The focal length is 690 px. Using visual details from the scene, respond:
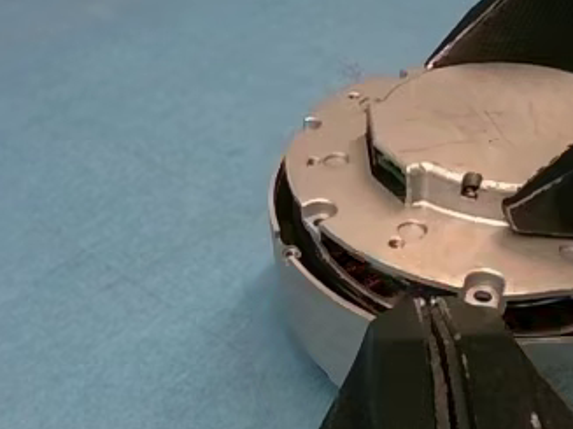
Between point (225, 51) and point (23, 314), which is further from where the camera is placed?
point (225, 51)

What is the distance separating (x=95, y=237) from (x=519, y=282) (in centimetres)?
12.2

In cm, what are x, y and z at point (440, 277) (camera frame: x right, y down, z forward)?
(2.5, 1.0, 11.0)

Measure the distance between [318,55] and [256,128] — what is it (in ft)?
0.182

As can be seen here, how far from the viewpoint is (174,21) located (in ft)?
0.979

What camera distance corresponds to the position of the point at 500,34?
0.495ft

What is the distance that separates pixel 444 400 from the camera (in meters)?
0.071

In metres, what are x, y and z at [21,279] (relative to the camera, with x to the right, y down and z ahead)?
(-0.066, 0.016, 0.181)

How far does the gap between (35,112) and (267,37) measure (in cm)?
9.2

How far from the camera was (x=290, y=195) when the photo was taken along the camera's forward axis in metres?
0.141

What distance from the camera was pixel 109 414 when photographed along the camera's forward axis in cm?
14.6

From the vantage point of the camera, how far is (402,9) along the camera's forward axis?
29.6 cm

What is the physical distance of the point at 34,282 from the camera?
0.589ft

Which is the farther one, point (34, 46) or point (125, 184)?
point (34, 46)

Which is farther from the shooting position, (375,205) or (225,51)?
(225,51)

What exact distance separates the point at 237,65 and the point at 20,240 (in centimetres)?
10.7

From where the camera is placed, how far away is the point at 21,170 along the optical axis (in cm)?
22.0

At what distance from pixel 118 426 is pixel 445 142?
87 mm

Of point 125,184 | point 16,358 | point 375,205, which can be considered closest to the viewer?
point 375,205

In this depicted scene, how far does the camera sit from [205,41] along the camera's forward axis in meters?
0.282

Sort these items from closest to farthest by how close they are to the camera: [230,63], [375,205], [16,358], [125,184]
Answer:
[375,205] → [16,358] → [125,184] → [230,63]

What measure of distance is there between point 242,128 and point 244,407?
0.108 meters

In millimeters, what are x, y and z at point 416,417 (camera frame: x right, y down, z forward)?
(13, 20, 67)
